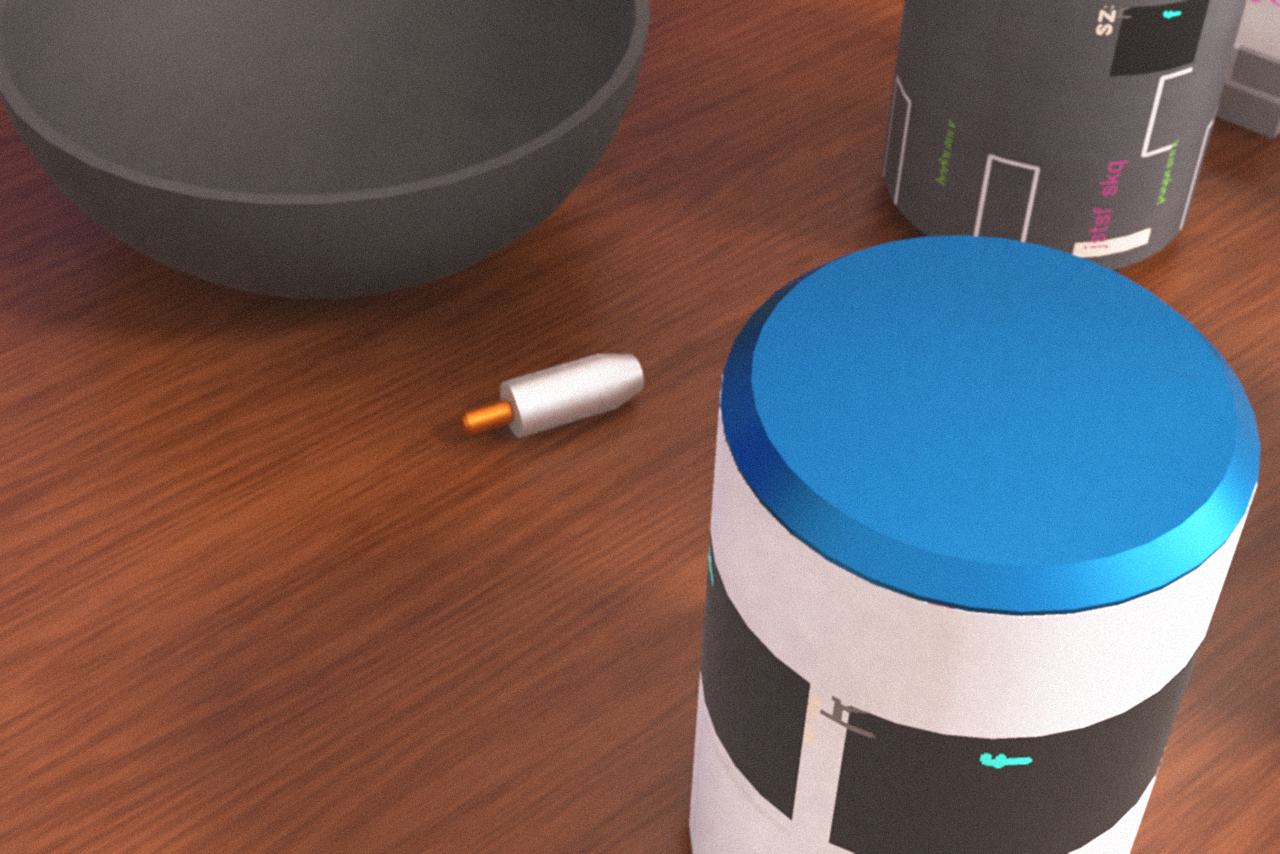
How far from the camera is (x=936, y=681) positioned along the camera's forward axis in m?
0.26

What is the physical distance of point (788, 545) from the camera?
0.843 feet

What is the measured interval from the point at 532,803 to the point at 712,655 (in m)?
0.07

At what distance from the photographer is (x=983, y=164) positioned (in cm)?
43.6

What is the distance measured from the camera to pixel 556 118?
0.47 metres

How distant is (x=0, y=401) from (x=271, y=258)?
2.84 inches

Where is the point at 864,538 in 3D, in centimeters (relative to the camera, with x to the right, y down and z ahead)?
(2.9, 1.4, 25.0)

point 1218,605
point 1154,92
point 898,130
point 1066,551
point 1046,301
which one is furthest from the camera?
point 898,130

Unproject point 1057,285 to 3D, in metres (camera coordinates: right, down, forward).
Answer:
(0.060, -0.021, 0.285)

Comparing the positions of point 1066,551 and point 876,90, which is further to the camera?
point 876,90

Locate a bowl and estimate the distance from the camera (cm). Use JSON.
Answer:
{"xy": [319, 127], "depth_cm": 48.8}

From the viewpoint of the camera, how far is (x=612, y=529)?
1.308ft

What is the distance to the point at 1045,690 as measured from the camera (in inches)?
10.12

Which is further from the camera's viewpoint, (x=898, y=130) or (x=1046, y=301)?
(x=898, y=130)

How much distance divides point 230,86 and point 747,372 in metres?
0.26

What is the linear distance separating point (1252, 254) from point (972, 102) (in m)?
0.09

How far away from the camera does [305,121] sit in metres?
0.49

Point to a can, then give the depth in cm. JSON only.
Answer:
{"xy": [959, 554], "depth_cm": 24.7}

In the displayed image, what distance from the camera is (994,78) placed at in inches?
16.58
